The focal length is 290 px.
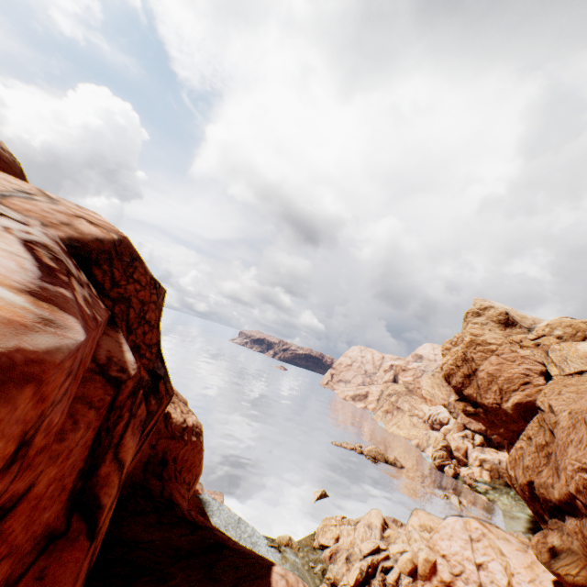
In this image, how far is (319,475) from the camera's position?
171ft

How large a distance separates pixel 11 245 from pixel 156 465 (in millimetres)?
12218

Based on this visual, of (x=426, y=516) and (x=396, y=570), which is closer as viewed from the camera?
(x=396, y=570)

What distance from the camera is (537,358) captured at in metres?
48.2

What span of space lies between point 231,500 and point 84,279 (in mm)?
40988

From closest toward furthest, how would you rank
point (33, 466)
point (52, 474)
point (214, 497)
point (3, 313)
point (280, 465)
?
1. point (3, 313)
2. point (33, 466)
3. point (52, 474)
4. point (214, 497)
5. point (280, 465)

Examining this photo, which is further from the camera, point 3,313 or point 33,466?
point 33,466

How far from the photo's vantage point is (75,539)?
16.1ft

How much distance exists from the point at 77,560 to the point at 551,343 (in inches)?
2762

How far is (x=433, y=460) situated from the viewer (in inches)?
3051

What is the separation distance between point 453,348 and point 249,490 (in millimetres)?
47579

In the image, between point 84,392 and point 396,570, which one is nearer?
point 84,392

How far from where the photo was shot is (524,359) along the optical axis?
48.7 meters

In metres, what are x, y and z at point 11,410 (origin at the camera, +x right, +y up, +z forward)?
(-2.28, -0.95, 2.38)

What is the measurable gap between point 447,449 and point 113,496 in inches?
3632

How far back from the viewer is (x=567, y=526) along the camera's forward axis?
18.7 meters

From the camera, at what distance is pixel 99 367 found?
18.7 ft

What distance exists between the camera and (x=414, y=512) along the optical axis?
32812mm

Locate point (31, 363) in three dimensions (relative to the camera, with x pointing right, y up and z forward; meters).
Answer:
(-2.36, -0.63, 2.64)

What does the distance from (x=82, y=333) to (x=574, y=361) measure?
64.8 m

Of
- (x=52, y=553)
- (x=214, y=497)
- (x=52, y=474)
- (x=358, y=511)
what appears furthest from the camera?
(x=358, y=511)

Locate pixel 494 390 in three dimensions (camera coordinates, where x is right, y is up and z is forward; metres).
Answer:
(33.91, -16.30, 49.44)

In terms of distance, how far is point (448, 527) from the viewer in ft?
90.3
